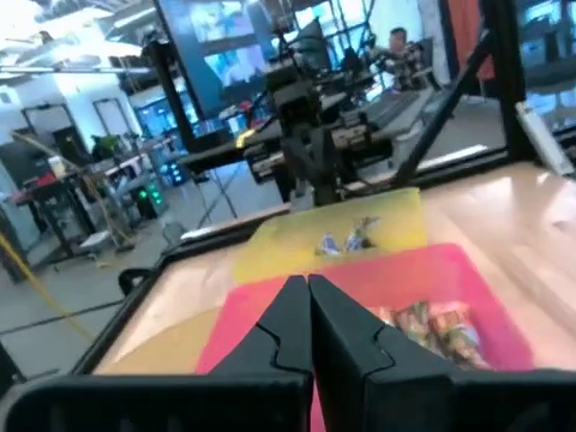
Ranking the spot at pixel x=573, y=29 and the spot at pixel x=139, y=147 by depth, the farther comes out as the spot at pixel x=139, y=147.
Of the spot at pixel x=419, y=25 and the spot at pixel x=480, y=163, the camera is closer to the spot at pixel x=480, y=163.
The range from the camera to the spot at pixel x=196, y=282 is 0.67 metres.
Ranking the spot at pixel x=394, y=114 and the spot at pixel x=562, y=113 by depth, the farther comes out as the spot at pixel x=562, y=113.
